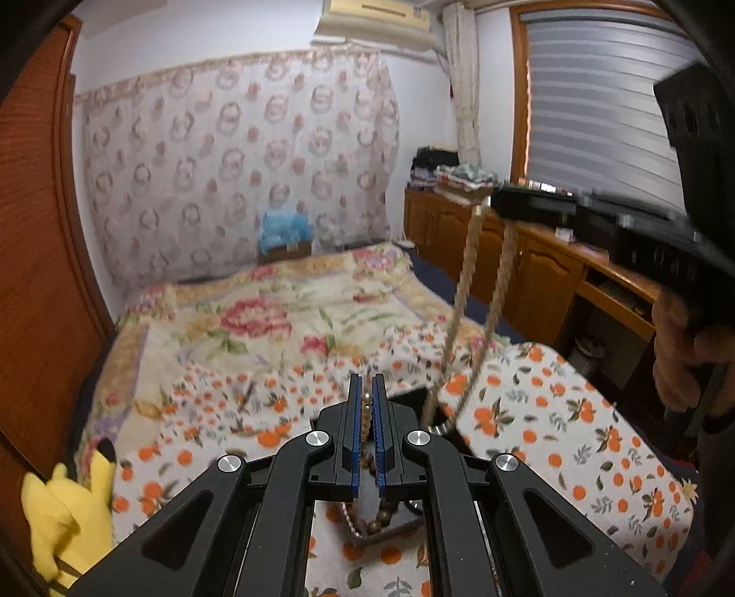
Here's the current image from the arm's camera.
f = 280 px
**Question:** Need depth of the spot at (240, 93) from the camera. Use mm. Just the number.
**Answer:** 1270

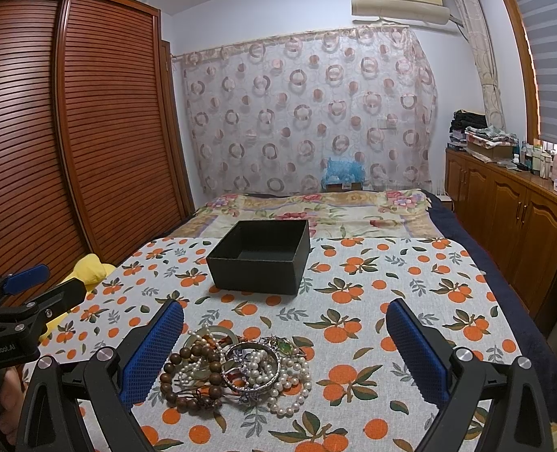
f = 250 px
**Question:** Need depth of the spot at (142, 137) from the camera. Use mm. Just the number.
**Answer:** 1106

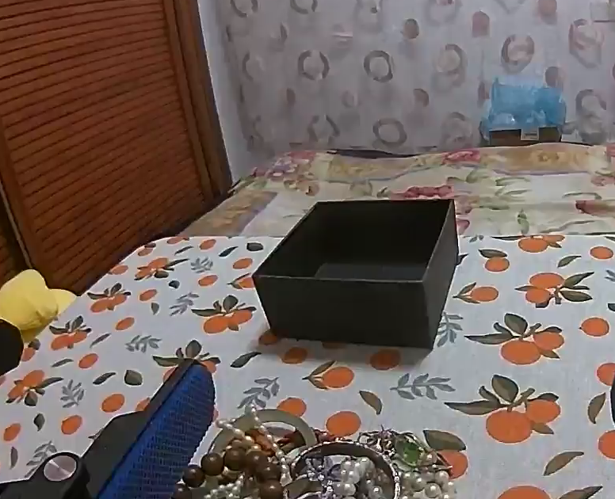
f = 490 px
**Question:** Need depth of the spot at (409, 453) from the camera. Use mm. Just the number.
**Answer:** 245

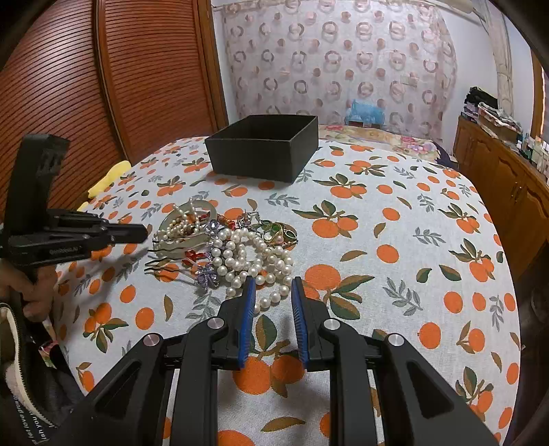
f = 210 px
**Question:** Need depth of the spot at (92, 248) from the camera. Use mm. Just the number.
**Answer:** 126

